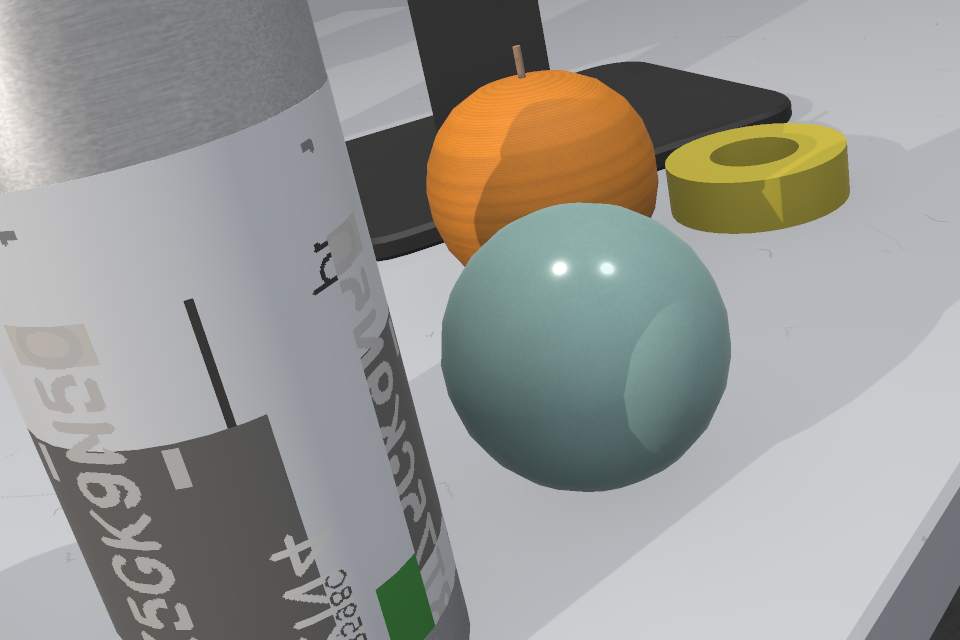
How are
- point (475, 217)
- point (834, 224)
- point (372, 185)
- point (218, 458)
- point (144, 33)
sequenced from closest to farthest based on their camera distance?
point (144, 33), point (218, 458), point (475, 217), point (834, 224), point (372, 185)

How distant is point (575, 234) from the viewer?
22.9 centimetres

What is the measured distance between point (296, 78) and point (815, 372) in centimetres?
17.6

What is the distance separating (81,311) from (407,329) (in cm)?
21.1

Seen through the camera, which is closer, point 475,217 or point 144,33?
point 144,33

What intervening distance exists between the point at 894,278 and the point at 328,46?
2.300 feet

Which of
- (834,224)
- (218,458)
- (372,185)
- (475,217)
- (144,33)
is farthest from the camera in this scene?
(372,185)

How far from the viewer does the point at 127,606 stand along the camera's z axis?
184mm

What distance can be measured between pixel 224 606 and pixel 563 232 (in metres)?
0.103

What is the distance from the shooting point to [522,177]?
325mm

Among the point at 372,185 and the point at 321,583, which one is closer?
the point at 321,583

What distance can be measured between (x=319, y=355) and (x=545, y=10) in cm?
75.7

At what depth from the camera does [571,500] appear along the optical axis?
25.5 cm

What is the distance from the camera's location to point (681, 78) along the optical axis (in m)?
0.551

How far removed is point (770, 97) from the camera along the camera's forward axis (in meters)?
0.488

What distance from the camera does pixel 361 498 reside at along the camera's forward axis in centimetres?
18.2

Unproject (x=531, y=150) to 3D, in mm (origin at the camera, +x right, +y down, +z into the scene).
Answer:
(15, -51, 325)

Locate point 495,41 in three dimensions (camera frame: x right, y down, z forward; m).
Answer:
(0.007, -0.131, 0.507)

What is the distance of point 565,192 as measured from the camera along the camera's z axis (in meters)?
0.325

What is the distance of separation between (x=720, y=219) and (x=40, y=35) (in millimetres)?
280

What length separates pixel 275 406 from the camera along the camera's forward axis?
0.167 m

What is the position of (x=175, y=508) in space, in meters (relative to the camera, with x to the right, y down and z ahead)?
(-0.048, 0.030, 0.169)
